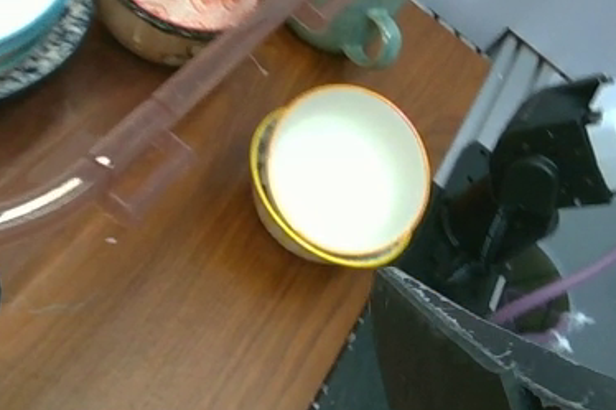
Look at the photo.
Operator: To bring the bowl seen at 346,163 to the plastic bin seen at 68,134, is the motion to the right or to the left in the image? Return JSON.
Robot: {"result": "left"}
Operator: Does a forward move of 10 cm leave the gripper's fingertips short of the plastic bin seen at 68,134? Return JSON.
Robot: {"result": true}
